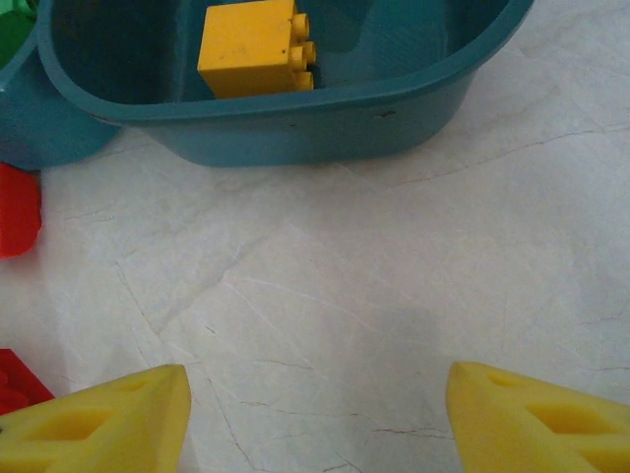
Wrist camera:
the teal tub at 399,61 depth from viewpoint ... 18 centimeters
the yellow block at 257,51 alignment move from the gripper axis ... 2 centimeters to the left; 7 centimeters up
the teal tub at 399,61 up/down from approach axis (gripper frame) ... 7 centimeters up
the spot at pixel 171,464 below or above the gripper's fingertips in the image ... below
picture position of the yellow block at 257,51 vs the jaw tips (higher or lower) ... higher
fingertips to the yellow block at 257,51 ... 13 centimeters
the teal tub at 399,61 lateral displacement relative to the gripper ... 4 centimeters to the right
